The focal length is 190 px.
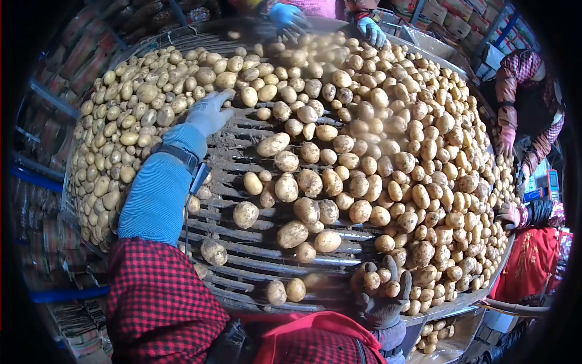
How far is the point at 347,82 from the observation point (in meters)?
0.419

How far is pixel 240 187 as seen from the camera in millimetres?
413

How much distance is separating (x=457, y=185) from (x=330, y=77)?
1.510 ft

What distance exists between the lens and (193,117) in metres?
0.337

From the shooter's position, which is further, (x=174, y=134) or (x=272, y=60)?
(x=272, y=60)

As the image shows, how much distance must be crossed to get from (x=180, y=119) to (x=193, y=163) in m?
0.195

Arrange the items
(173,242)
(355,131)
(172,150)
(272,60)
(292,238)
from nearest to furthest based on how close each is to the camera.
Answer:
(173,242) → (172,150) → (292,238) → (355,131) → (272,60)

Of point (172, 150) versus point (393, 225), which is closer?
point (172, 150)

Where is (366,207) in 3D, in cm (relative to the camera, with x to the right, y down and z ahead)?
(15.2, 4.7, 37.3)

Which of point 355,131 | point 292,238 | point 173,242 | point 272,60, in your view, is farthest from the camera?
point 272,60

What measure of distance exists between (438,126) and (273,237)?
507mm

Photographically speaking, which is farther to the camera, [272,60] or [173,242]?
[272,60]

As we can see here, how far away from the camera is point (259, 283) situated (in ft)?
1.210

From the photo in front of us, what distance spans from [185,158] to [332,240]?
1.043 feet

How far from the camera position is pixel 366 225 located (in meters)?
0.406

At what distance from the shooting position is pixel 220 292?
14.07 inches

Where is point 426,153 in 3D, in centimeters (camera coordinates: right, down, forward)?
(31.0, -7.6, 35.3)

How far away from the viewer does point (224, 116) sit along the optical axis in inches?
15.54

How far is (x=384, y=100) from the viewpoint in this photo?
0.402 metres

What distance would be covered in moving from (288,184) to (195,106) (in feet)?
0.889

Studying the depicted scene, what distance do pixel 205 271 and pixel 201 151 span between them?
26.3 cm

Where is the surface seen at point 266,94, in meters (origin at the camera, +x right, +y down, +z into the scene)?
(-0.069, -0.228, 0.426)

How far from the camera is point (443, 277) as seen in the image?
1.217ft
